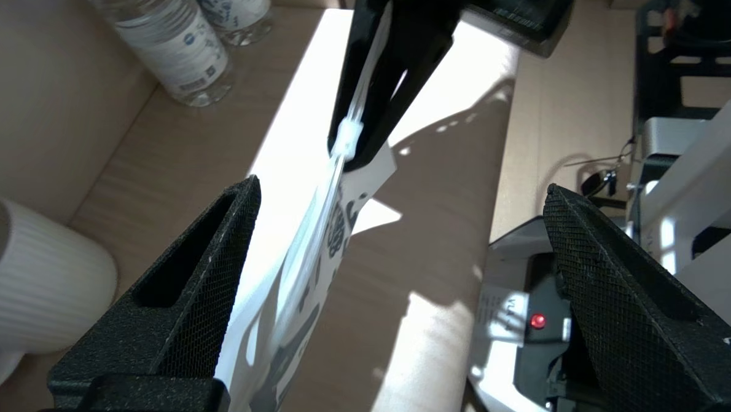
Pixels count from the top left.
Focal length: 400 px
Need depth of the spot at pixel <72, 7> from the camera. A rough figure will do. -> approximately 13 inches
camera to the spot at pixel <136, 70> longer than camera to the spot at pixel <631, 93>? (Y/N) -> N
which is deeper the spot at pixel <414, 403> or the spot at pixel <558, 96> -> the spot at pixel <558, 96>
